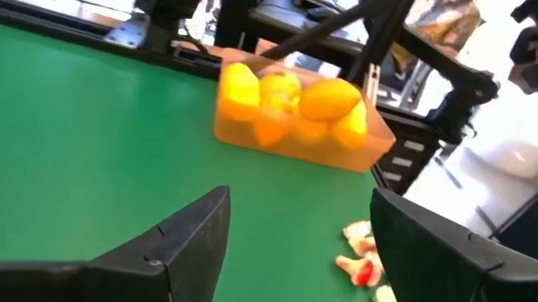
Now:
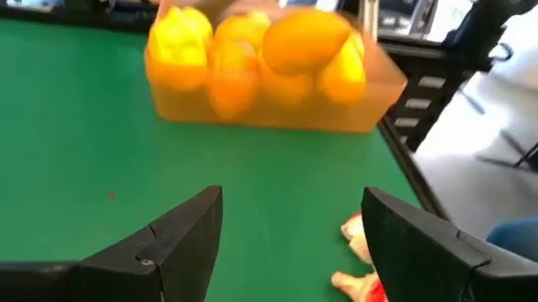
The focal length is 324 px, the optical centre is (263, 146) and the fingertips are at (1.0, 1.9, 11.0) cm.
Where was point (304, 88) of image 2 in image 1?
[321, 132]
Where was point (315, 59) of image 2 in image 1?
[335, 113]
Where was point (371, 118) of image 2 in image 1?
[366, 162]
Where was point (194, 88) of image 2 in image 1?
[246, 120]
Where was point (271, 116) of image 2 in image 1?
[295, 149]
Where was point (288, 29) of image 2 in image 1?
[320, 90]
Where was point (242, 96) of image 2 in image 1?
[278, 131]
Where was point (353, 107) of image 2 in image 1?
[355, 151]
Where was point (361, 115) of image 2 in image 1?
[359, 158]
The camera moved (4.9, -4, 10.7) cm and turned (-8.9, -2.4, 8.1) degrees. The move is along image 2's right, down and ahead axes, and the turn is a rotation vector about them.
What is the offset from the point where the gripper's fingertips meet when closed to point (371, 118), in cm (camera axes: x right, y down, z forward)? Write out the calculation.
In image 1: (366, 162)
Lens distortion: small, but the shift is too small to rely on once the turn is undone
Depth ~ 34.2 cm
Right of the camera = (x - centre x) * depth / focal length = (371 - 263) * 34.2 / 324 = 11.4 cm
Down from the camera = (y - centre y) * depth / focal length = (118 - 146) * 34.2 / 324 = -3.0 cm
Offset = (right, down, depth) - fingertips = (11.4, -3.0, 34.2) - (1.0, 1.9, 11.0) = (10.4, -4.9, 23.2) cm
Between the fingers? no
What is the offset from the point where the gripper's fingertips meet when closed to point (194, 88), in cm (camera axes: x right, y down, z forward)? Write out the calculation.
In image 1: (246, 120)
Lens distortion: small
Corrected for the turn = (246, 120) rotated by (8.9, 2.4, -8.1) degrees = (252, 70)
Shift in x = 252 - 194 = 58 px
Pixels from centre = 252 - 263 = -11 px
Depth = (focal length * move right - pixels from centre * move ahead) / shift = (324 * 4.9 - (-11) * 10.7) / 58 = (1587.6 - (-117.7)) / 58 = 1705.3 / 58 = 29.4 cm
Right of the camera = (x - centre x) * depth / focal length = (194 - 263) * 29.4 / 324 = -6.3 cm
Down from the camera = (y - centre y) * depth / focal length = (88 - 146) * 29.4 / 324 = -5.3 cm
Offset = (right, down, depth) - fingertips = (-6.3, -5.3, 29.4) - (1.0, 1.9, 11.0) = (-7.3, -7.2, 18.4) cm
Between the fingers? no
